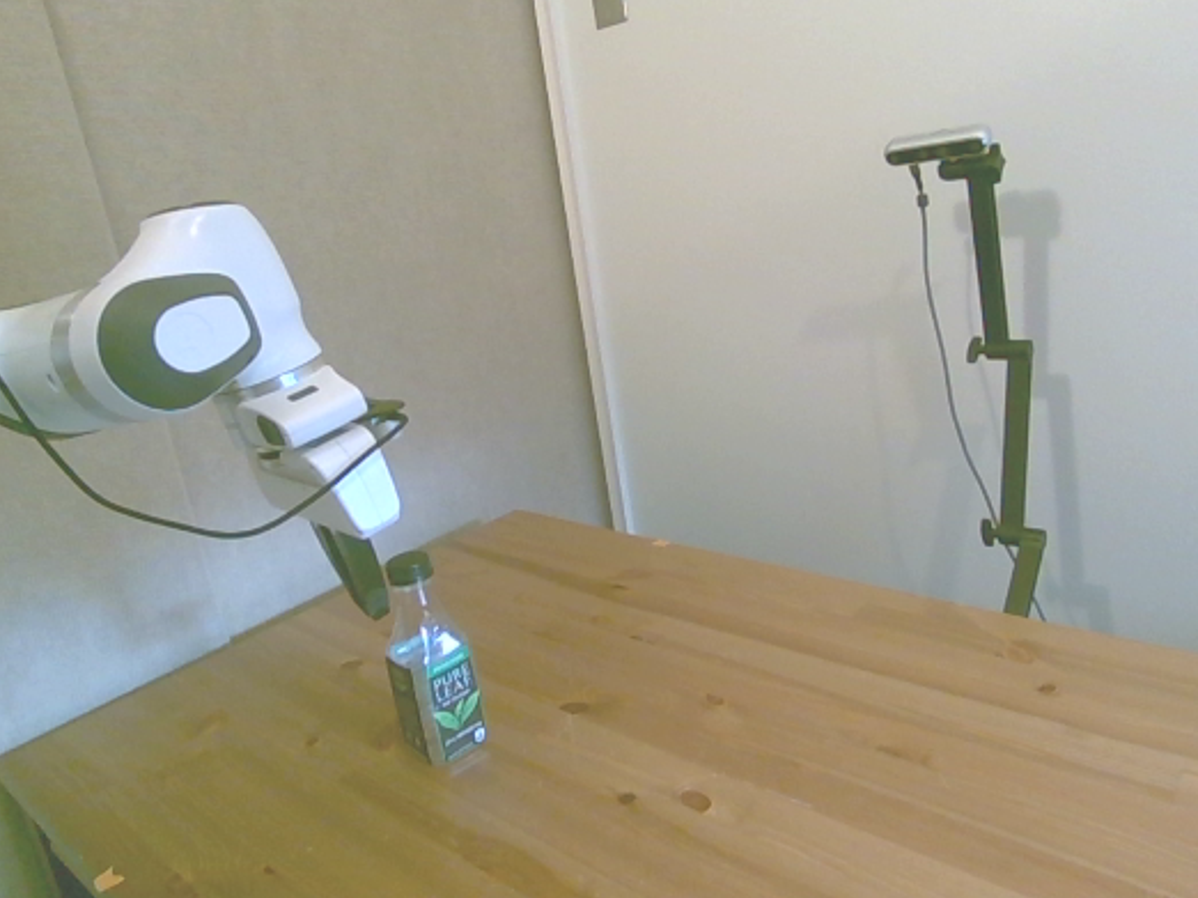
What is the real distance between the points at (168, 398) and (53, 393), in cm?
7.8
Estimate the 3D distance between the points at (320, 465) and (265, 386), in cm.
7.8
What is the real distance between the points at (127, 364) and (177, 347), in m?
0.03
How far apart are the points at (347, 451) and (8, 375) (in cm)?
21.8
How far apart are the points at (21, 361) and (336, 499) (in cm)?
21.4
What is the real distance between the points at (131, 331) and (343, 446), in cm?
15.3
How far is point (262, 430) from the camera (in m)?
0.65
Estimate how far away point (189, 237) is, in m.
0.61
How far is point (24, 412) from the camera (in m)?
0.60
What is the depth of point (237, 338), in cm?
60.8
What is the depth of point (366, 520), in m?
0.65
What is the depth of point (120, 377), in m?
0.56
